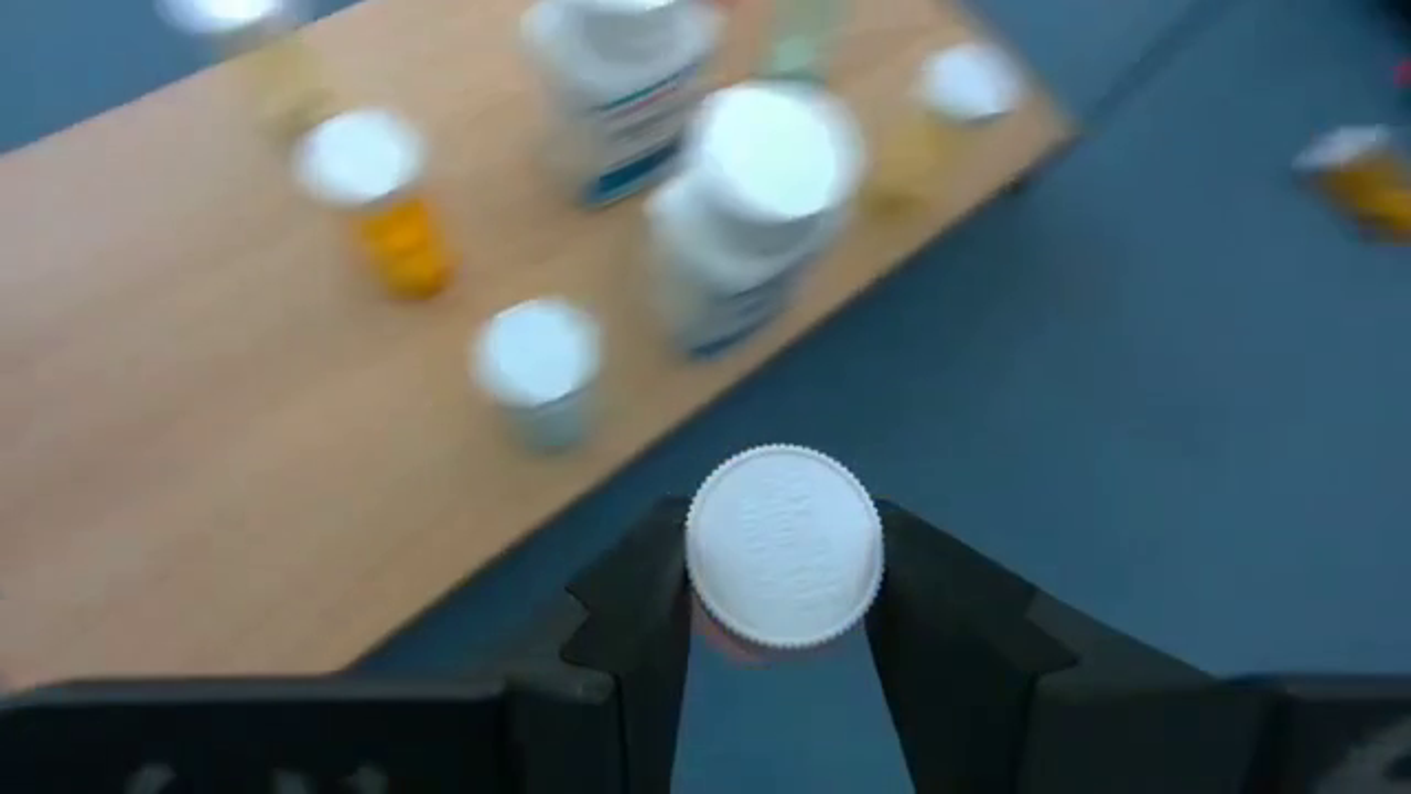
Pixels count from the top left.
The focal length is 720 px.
Mirror the photo across its vertical centre line. From the small bottle seen at x=360, y=155, which way is the white cap seen at x=781, y=519 now, left or right?
Left
If someone viewed this photo upside down, would the white cap seen at x=781, y=519 look higher than the small bottle seen at x=360, y=155 to them?
Yes
If the white cap seen at x=781, y=519 and the small bottle seen at x=360, y=155 were both pushed leftward across the camera's view, which of the white cap seen at x=781, y=519 or the small bottle seen at x=360, y=155 would be in the lead?
The small bottle
If a level laser beam moves downward across the image from its top, which of the white cap seen at x=781, y=519 or the small bottle seen at x=360, y=155 does it cross first?
The small bottle
Would a depth camera at this viewpoint give the white cap seen at x=781, y=519 a lesser depth reading than the small bottle seen at x=360, y=155?
Yes
